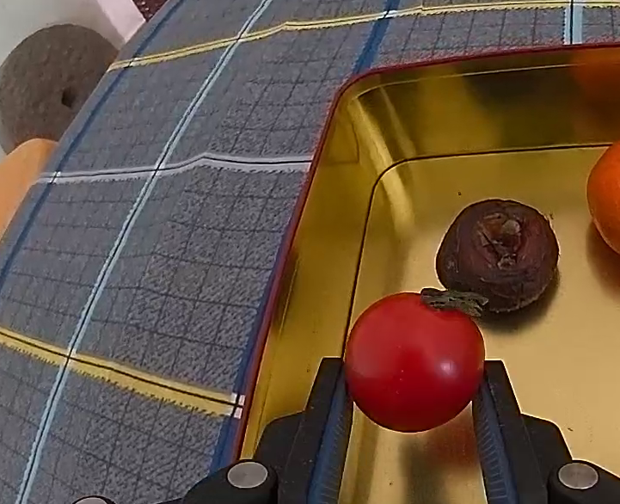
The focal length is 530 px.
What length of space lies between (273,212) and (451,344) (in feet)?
0.434

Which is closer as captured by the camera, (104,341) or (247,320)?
(247,320)

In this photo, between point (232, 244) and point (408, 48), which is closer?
point (232, 244)

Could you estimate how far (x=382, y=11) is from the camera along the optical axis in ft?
0.911

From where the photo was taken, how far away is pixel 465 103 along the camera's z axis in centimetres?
17.0

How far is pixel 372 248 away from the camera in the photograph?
185 mm

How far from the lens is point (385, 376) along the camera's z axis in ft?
0.346

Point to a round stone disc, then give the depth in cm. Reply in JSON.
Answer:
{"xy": [48, 86], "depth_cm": 133.4}

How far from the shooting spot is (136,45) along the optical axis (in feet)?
1.285

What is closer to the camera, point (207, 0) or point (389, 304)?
point (389, 304)

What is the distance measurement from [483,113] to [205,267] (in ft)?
0.422

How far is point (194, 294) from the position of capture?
8.60 inches

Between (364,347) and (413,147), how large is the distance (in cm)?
10.6

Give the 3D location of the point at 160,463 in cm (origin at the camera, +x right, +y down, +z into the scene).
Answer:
(-5.9, 7.8, 18.3)

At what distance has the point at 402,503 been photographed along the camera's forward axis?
0.140 m

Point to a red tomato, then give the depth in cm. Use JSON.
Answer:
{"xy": [413, 376], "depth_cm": 10.3}

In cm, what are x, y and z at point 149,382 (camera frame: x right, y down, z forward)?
(-6.7, 5.2, 20.5)

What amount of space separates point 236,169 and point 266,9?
0.150m

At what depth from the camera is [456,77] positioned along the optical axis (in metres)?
0.161

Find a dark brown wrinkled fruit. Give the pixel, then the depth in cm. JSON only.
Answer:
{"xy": [495, 252], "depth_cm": 14.7}
